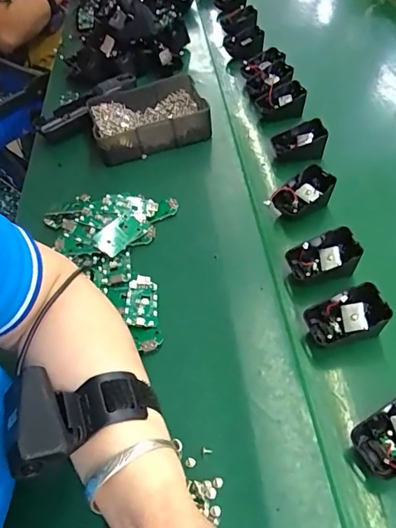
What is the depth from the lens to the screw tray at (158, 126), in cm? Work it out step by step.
Edges: (92, 134), (208, 103)
Physical size across the view: about 17.4 cm
Size in the image = sqrt((208 - 92)^2 + (134 - 103)^2) = 120 px
Focal length: about 450 px
Depth = focal length * physical size / size in the image = 450 * 17.4 / 120 = 65.2 cm
